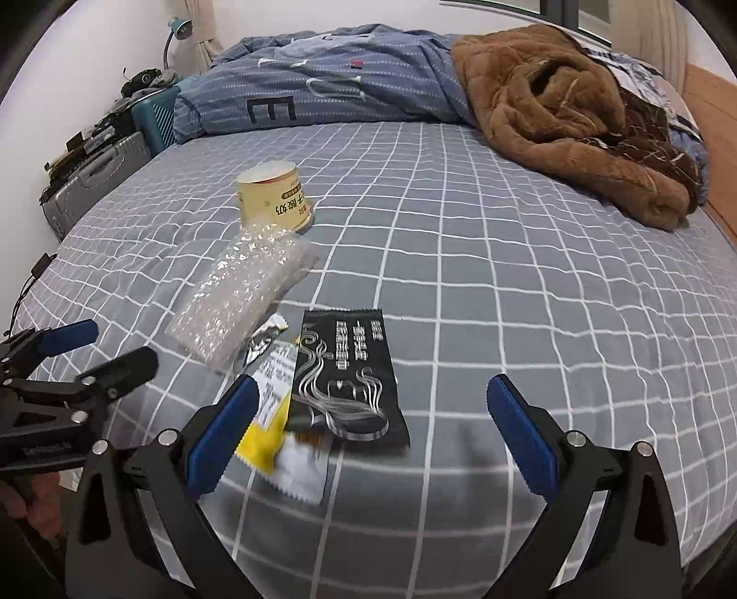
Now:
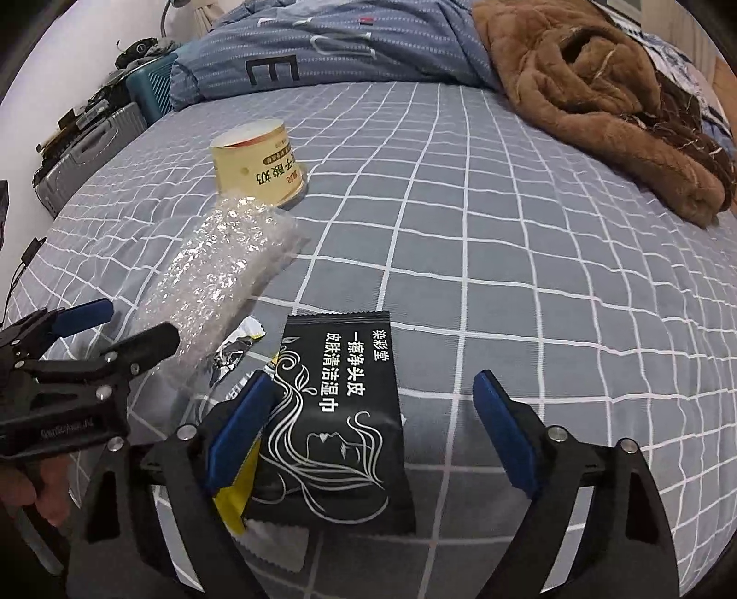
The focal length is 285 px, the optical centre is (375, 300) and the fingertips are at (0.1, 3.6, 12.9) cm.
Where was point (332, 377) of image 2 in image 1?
[343, 348]
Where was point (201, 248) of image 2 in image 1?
[235, 261]
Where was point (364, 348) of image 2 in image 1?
[365, 331]
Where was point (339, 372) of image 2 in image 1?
[348, 345]
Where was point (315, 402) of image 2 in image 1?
[332, 363]
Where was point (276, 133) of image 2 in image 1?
[291, 174]
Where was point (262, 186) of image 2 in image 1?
[280, 216]
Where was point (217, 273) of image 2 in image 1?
[250, 280]
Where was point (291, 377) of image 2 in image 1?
[313, 348]
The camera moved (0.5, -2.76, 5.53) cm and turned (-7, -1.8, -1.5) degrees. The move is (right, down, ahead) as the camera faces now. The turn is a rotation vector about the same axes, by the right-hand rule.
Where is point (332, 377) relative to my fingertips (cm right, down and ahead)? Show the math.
Match in image 1: (343, 348)
Lens distortion: small
With the camera's turn undone = (343, 348) rotated by (7, 1.8, 1.5) degrees = (352, 312)
Parallax in y = 312 − 377 = -65 px
Pixels from centre = 312 − 300 = 12 px
Depth = (focal length × move down − pixels from centre × move ahead) / parallax = (285 × (-2.76) − 12 × 5.53) / (-65) = (-786.6 − 66.36) / (-65) = -852.96 / (-65) = 13.1 cm
Right of the camera ≈ -2.0 cm
Down from the camera ≈ 3.7 cm
Offset = (right, down, depth) − fingertips = (-2.0, 3.7, 13.1) − (0.1, 3.6, 12.9) = (-2.1, 0.1, 0.2) cm
Between the fingers? maybe
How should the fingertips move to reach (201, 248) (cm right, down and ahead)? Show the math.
Match in image 1: (235, 261)
Lens distortion: too large to triangulate
Depth by eye ≈ 15.9 cm
Right of the camera ≈ -11.4 cm
Down from the camera ≈ -3.4 cm
Offset = (right, down, depth) − fingertips = (-11.4, -3.4, 15.9) − (0.1, 3.6, 12.9) = (-11.5, -7.0, 3.0) cm
Between the fingers? no
